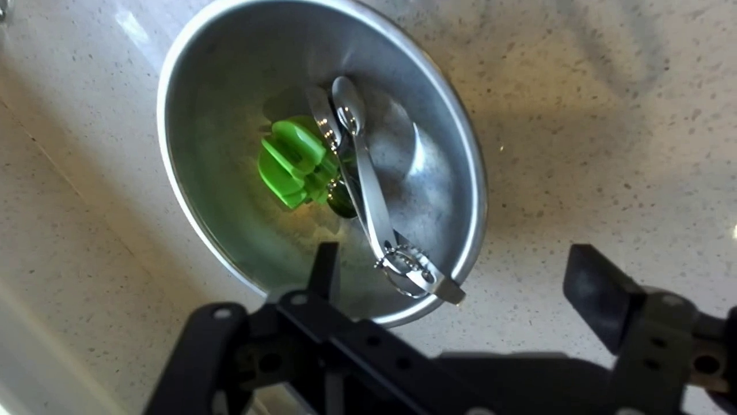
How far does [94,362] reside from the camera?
402 mm

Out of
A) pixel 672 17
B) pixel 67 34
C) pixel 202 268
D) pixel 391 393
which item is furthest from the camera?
pixel 202 268

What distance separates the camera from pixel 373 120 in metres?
0.276

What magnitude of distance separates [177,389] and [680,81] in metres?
0.240

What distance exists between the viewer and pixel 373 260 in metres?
0.295

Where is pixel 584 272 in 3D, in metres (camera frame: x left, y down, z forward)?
(-0.073, 0.022, 0.146)

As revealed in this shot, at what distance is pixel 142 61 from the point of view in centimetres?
33.1

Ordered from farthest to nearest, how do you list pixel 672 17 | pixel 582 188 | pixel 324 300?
pixel 582 188 > pixel 672 17 > pixel 324 300

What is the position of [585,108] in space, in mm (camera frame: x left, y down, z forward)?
(-113, -53, 223)

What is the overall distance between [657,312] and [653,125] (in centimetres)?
14.5

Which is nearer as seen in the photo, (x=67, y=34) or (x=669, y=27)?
(x=669, y=27)

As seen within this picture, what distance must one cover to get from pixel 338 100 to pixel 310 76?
2.5 cm

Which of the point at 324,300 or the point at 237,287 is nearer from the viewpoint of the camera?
the point at 324,300

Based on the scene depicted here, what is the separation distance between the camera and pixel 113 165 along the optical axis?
40.4 cm

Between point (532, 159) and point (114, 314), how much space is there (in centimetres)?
41.9

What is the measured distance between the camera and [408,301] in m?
0.250

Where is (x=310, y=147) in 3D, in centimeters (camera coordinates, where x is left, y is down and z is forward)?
(3.7, -3.7, 25.5)

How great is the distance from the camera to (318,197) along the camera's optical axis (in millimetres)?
288

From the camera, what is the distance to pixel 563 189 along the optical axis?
248 millimetres

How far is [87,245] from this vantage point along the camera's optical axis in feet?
1.419

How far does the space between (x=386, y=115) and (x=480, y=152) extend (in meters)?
0.101

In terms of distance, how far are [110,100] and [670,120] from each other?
0.408 meters

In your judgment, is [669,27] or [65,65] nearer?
[669,27]
